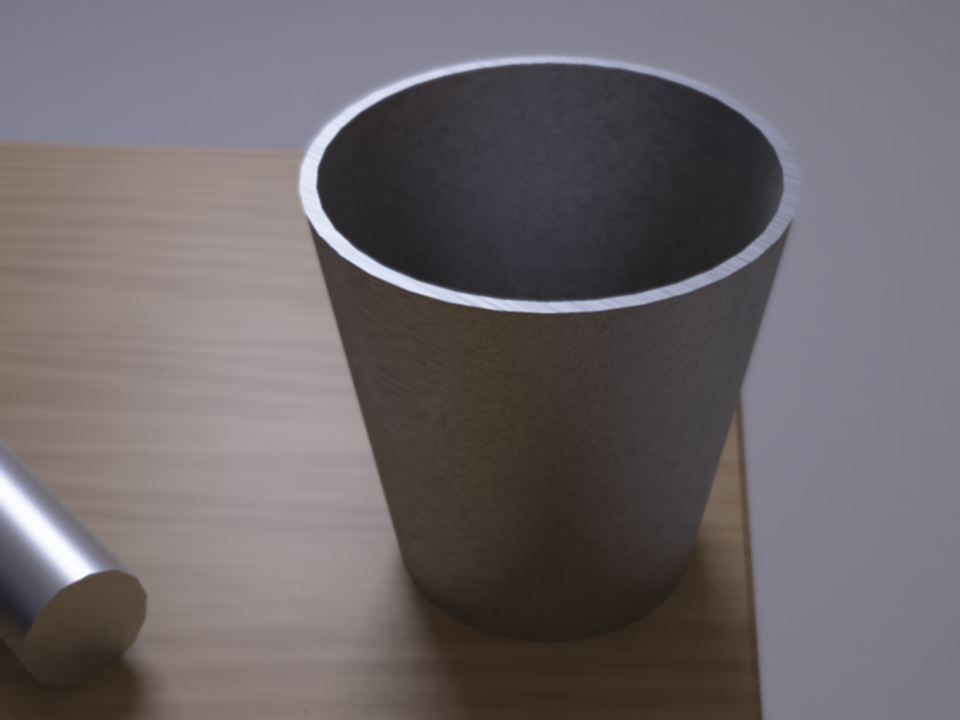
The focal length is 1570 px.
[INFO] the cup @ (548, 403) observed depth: 26.7 centimetres
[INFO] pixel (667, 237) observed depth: 32.9 centimetres
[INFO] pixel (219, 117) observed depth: 238.3 centimetres
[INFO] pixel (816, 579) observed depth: 158.6 centimetres
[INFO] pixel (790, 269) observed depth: 203.0 centimetres
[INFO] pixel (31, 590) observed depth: 29.9 centimetres
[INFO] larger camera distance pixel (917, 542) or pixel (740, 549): pixel (917, 542)
